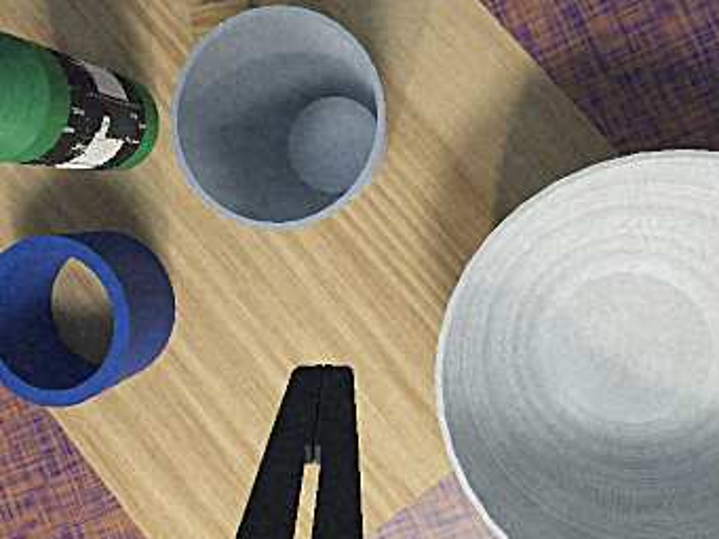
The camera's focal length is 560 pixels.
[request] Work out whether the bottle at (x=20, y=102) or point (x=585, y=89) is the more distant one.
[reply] Point (x=585, y=89).
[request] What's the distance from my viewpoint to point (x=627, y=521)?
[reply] ~288 mm.
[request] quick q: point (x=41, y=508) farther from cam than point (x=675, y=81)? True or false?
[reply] True.
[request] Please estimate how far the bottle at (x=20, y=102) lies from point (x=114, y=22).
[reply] ~124 mm.
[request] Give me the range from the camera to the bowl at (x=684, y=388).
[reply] ~298 mm.
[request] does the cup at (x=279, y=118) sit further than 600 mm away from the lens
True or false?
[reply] False.
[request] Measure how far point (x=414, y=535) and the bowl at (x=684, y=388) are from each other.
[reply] ~171 mm.
